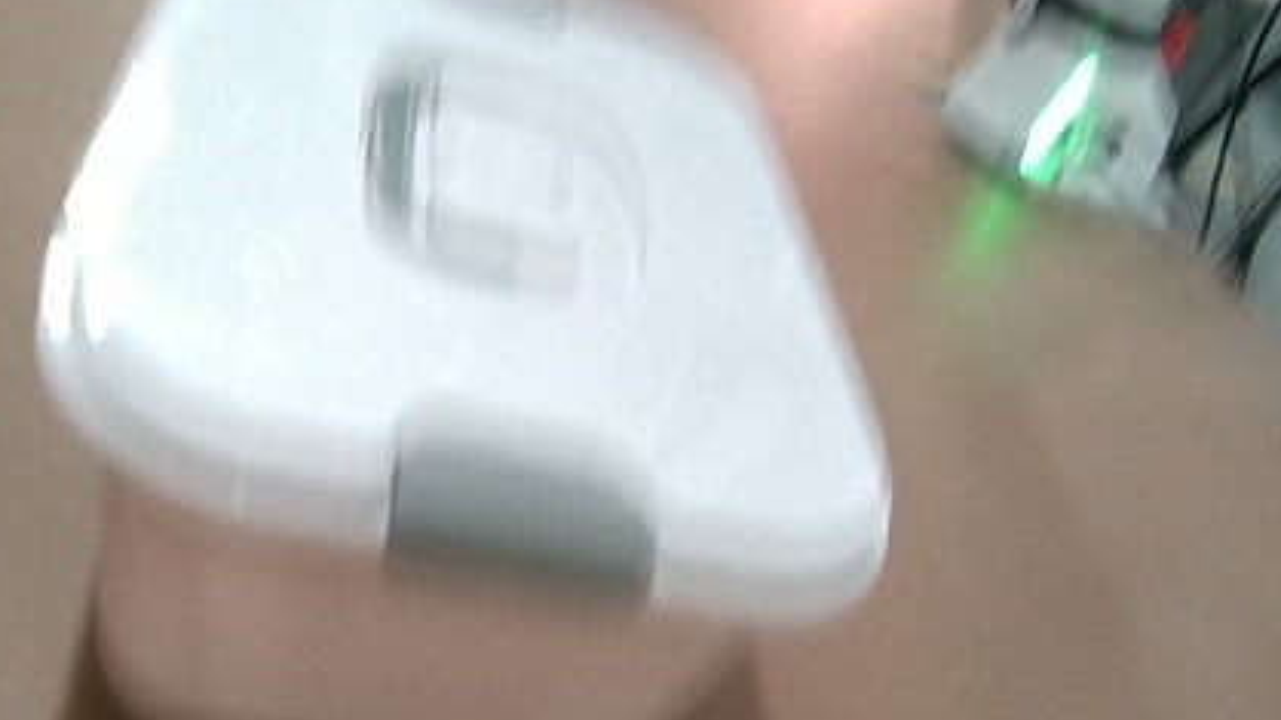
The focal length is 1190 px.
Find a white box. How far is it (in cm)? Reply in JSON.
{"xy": [430, 265], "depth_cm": 34.3}
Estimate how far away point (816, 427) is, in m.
0.36
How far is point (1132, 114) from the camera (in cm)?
104.0
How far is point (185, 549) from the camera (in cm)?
28.3
